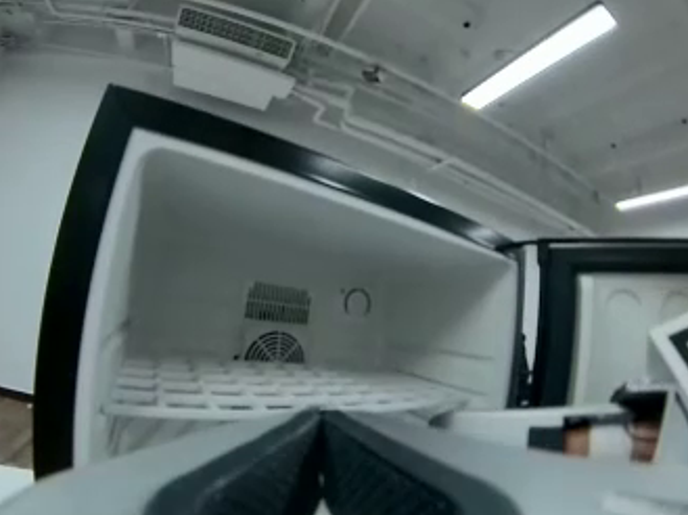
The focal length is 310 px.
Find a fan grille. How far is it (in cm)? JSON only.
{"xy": [274, 344], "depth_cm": 38.3}
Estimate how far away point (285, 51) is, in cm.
205.1
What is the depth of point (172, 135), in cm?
16.1
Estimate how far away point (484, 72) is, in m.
2.561
